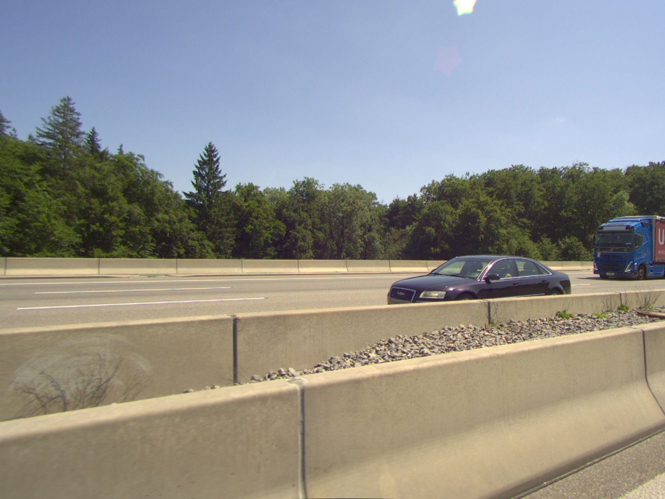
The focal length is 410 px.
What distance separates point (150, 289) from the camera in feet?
44.7

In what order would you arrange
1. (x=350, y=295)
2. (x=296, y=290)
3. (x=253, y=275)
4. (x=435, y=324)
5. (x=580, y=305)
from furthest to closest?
(x=253, y=275) → (x=296, y=290) → (x=350, y=295) → (x=580, y=305) → (x=435, y=324)

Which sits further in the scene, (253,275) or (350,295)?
(253,275)

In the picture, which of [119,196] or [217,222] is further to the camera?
[217,222]

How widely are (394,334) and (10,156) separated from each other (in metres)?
57.4

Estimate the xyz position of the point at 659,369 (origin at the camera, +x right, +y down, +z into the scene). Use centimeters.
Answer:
(323, 113, 391)

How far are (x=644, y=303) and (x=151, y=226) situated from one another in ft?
220

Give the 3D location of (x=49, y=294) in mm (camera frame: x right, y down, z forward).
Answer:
(-7959, 1211, 11822)

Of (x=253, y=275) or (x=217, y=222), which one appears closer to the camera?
(x=253, y=275)

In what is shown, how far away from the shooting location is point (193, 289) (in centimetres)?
1349

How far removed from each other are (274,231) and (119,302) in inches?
2715

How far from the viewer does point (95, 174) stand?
157ft

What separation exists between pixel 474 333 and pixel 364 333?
1315 mm

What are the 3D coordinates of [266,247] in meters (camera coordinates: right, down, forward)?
(-12.36, -0.35, 77.17)

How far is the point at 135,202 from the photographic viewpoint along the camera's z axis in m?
50.3

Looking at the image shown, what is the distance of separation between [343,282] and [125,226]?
41.6 metres

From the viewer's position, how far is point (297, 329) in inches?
165

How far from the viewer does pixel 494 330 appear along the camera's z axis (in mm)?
4792

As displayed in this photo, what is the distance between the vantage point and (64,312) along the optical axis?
8.84 m

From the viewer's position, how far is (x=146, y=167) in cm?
5217

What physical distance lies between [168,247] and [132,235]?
966 centimetres

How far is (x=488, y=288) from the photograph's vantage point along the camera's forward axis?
9.01 metres

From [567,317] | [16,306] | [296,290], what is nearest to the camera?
[567,317]
